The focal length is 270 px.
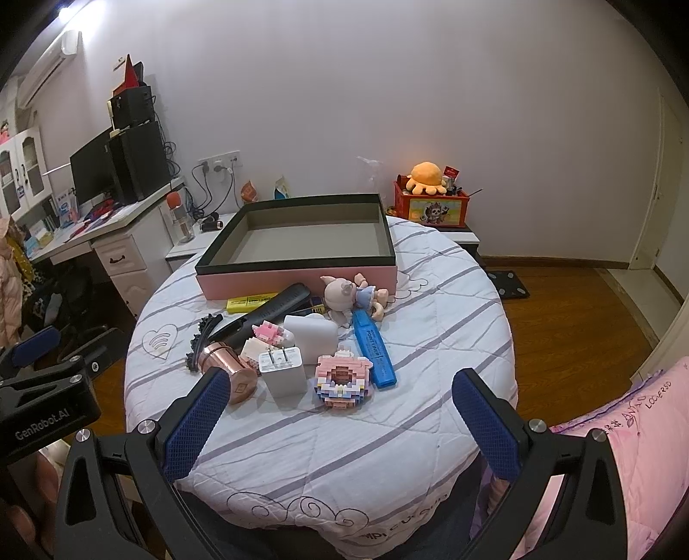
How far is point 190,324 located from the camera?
13.14 inches

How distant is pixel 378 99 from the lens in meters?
0.98

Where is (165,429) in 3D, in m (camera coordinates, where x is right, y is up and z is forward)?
(-0.055, -0.042, 0.062)

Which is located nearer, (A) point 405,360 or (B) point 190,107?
(A) point 405,360

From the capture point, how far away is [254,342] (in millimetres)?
271

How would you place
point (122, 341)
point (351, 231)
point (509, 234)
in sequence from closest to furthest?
1. point (122, 341)
2. point (351, 231)
3. point (509, 234)

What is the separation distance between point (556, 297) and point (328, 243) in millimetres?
1670

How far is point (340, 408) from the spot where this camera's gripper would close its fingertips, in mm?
128

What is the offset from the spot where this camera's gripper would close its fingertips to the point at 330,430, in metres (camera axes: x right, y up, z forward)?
(-0.010, -0.085, 0.089)

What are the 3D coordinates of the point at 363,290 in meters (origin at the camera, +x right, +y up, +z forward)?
(0.029, 0.006, 0.319)

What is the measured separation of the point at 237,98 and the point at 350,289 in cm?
125.5

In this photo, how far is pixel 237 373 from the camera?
231mm

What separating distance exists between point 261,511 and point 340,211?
0.51m

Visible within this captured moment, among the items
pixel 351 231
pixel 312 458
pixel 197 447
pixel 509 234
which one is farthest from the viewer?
pixel 509 234

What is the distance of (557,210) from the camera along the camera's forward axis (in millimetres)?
1266

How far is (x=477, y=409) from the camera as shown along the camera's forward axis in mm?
83

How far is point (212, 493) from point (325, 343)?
19.1cm

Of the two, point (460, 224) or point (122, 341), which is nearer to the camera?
point (122, 341)

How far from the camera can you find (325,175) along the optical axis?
1.24 meters

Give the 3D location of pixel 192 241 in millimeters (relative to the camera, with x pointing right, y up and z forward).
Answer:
(-728, 267, 1152)

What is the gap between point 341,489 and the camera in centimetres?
17.5

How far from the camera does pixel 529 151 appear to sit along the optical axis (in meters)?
1.06

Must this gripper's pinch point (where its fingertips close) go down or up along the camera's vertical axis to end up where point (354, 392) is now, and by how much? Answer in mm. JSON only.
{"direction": "down", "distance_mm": 51}

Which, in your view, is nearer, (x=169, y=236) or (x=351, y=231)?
(x=351, y=231)

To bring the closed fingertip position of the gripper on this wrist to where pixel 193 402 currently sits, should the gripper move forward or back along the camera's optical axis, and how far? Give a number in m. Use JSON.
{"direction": "back", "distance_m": 0.051}

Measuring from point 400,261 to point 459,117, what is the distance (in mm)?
1133

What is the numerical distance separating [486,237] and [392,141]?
2.722 feet
